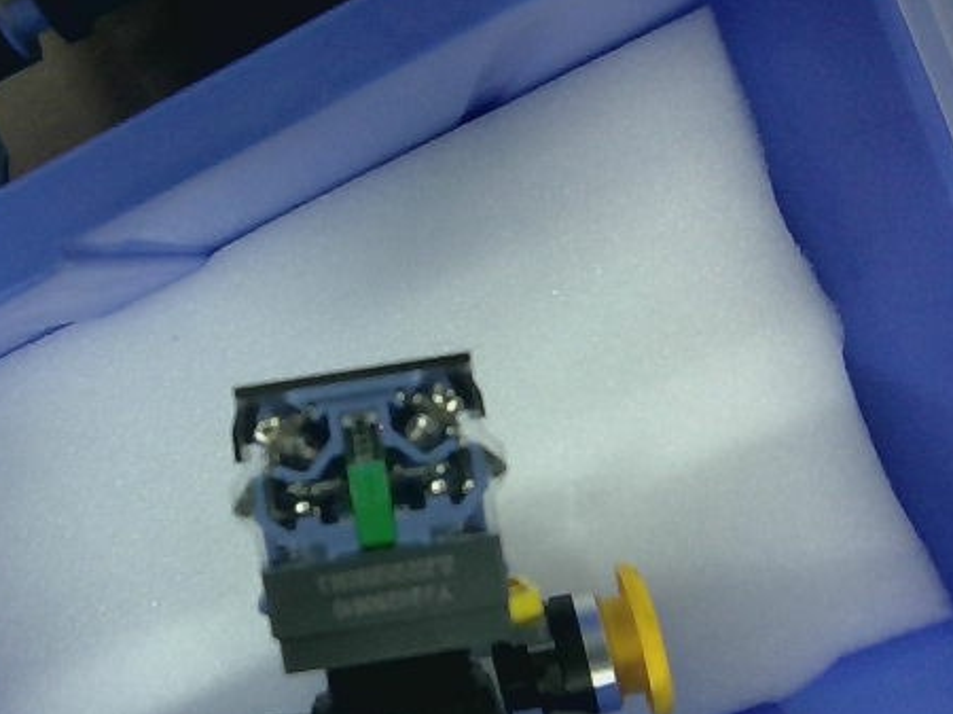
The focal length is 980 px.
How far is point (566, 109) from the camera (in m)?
0.24
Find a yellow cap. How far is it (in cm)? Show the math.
Pixel: (630, 619)
Opposite edges: (611, 650), (662, 637)
Size in the image = √((662 − 611)² + (650 − 637)²) = 53 px
Actual size ≈ 1.2 cm
Distance = focal length × actual size / size in the image = 980 × 1.2 / 53 = 22.2 cm
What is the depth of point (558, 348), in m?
0.25
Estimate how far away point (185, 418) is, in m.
0.26
